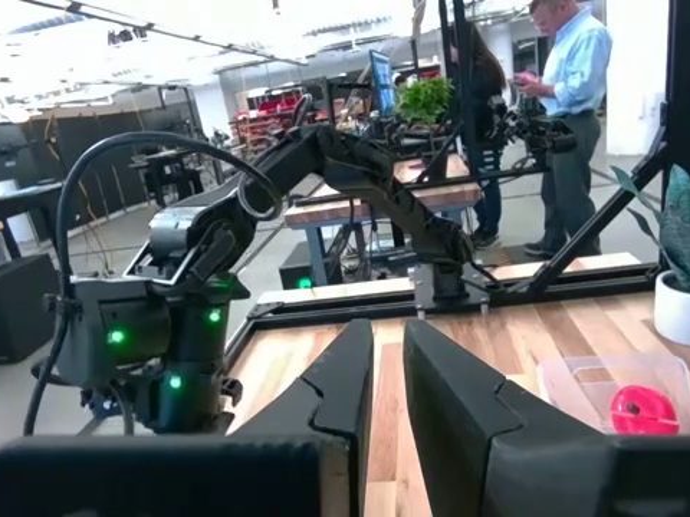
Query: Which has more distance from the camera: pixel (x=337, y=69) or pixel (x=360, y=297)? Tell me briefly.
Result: Pixel (x=337, y=69).
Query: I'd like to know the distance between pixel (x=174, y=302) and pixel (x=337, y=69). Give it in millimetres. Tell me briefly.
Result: Roughly 4747 mm.
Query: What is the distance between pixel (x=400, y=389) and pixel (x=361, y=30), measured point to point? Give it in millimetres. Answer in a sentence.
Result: I get 4617 mm.
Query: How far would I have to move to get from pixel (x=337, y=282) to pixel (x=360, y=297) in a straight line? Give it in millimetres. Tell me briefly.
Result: About 1203 mm apart.
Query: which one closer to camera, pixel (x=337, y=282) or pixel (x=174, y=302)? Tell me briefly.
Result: Pixel (x=174, y=302), it seems.
